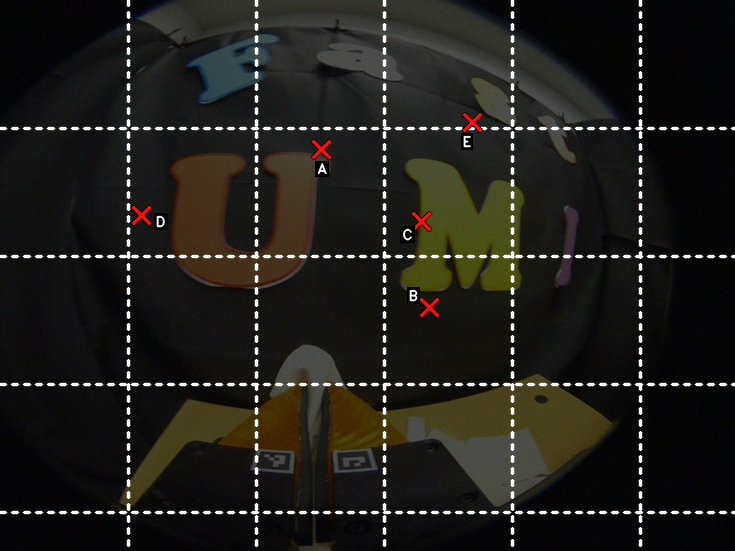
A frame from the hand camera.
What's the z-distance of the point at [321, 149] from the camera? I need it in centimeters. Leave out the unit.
38.9

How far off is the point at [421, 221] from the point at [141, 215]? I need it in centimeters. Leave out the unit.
55.8

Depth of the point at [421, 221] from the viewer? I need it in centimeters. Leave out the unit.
45.9

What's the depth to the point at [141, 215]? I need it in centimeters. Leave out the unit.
31.1

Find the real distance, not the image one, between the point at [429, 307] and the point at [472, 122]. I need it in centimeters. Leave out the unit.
51.4

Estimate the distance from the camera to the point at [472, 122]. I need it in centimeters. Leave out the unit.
44.5

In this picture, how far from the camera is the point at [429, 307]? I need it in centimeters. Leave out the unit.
50.4

